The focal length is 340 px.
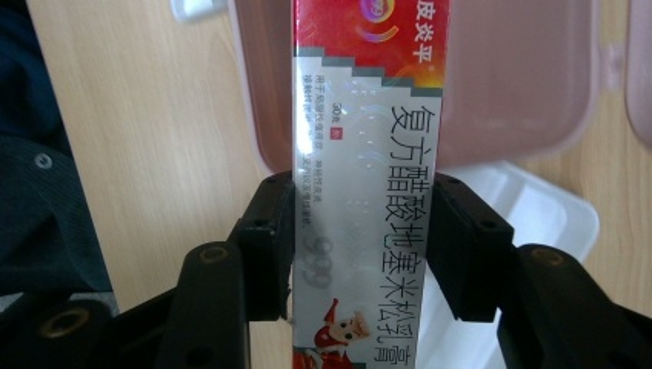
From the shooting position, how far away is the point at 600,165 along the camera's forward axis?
0.982 ft

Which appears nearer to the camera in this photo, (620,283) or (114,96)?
(114,96)

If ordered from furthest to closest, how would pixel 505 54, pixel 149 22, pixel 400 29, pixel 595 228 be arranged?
pixel 595 228, pixel 505 54, pixel 149 22, pixel 400 29

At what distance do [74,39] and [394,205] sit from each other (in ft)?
0.911

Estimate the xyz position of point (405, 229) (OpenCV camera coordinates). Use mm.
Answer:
(23, 13, 95)

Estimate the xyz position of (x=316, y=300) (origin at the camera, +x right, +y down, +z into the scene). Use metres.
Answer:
(-0.003, 0.035, 0.101)

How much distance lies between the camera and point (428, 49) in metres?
0.085

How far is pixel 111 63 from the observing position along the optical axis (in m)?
0.250

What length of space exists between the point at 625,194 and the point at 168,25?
419mm

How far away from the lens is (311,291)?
0.330ft

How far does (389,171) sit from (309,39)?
4.1cm

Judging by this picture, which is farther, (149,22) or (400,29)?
(149,22)

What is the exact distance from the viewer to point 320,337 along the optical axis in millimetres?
104

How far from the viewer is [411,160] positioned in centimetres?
9.1

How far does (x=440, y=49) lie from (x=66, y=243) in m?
0.367

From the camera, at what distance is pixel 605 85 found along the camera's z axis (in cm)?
28.5

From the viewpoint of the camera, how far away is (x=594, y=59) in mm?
280

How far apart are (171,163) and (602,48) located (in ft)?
1.210

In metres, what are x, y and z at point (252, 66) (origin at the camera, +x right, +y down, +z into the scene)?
(-0.056, -0.091, 0.258)

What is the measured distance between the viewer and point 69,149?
30.5 cm

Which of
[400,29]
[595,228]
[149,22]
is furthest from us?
[595,228]

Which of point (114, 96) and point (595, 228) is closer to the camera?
point (114, 96)
